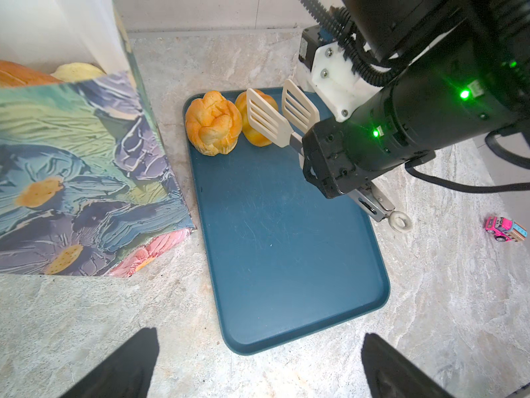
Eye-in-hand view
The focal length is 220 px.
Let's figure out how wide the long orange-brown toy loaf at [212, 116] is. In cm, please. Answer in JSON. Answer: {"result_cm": 8.2}
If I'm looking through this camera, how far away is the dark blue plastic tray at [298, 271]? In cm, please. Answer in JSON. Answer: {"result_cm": 34.0}
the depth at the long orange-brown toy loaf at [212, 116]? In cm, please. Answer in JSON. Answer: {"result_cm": 32.8}
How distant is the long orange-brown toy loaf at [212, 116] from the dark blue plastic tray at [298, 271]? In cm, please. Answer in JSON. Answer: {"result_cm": 25.2}
